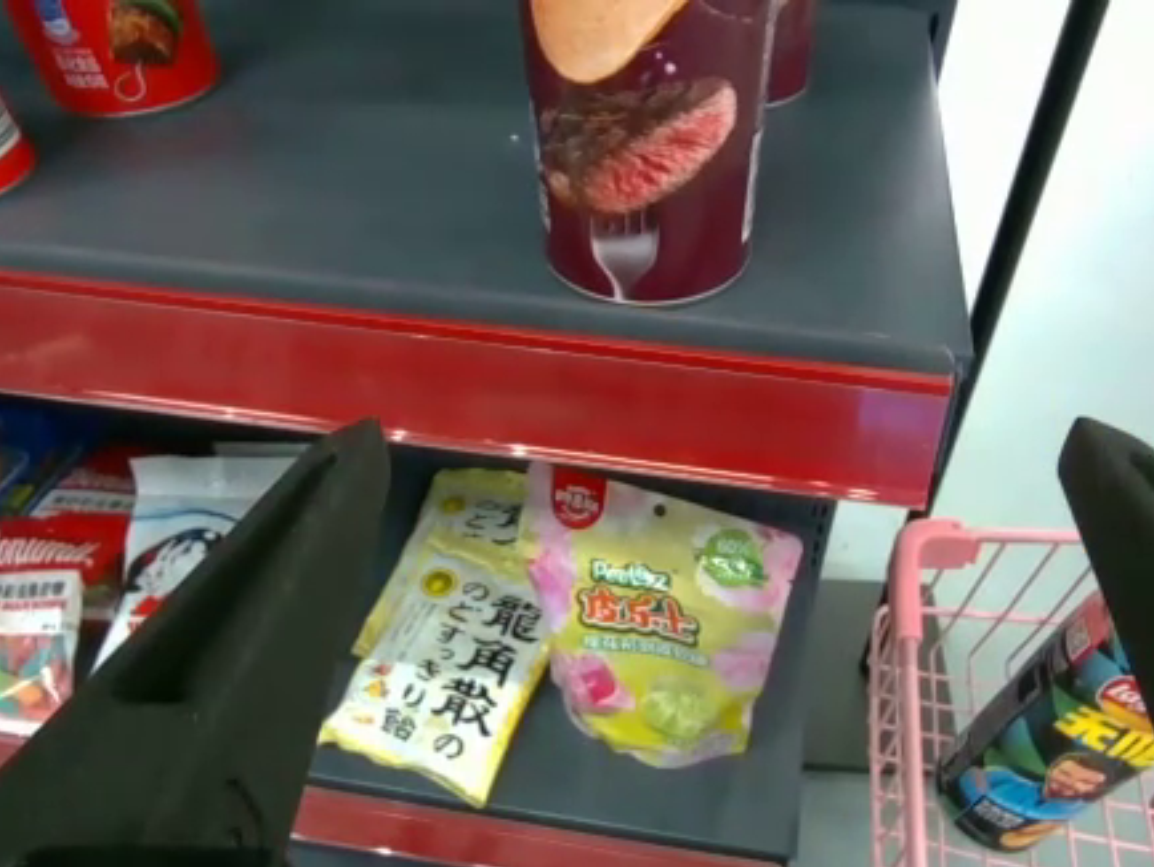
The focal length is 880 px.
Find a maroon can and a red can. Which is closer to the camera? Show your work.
Maroon can: at (647, 67), depth ≈ 20.1 cm
Red can: at (120, 51), depth ≈ 32.9 cm
Comparison: 20.1 < 32.9
Closer: maroon can
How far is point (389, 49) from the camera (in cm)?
41.1
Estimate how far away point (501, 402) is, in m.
0.259
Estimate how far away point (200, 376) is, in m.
0.270
